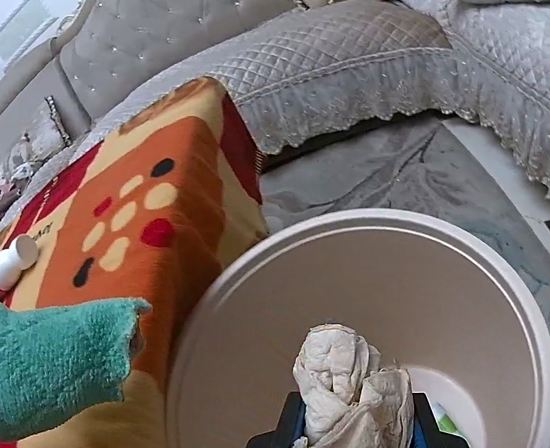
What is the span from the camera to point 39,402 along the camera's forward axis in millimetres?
110

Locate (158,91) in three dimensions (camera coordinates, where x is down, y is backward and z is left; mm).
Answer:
(-469, -1197, 411)

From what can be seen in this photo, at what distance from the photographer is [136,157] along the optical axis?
0.418 meters

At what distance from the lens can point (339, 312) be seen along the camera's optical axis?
338 mm

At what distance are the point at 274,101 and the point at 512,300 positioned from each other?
96.4 centimetres

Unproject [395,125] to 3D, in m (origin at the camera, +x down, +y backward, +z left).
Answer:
(-0.327, -1.126, -0.366)

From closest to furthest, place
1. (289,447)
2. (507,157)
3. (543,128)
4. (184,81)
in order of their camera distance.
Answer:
(289,447), (543,128), (507,157), (184,81)

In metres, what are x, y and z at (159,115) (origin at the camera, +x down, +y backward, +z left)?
(-0.162, -0.510, 0.170)

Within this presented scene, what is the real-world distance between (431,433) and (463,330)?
0.748 ft

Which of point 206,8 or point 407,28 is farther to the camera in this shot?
point 206,8

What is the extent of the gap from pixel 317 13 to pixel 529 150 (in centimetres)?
81.0

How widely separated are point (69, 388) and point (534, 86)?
0.761 m

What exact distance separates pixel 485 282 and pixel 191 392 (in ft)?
0.736

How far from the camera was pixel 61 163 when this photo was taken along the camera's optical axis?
148.9 cm

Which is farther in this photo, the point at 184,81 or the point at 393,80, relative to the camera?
the point at 184,81

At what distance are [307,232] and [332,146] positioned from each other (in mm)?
928

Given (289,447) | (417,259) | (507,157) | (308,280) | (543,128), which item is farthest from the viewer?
(507,157)

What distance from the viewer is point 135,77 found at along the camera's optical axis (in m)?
1.542

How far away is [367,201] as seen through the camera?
0.933 m

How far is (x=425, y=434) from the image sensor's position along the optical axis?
3.02 inches

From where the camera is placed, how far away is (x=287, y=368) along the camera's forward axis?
0.350m

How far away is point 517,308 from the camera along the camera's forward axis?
17.9 cm

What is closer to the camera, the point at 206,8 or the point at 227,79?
the point at 227,79
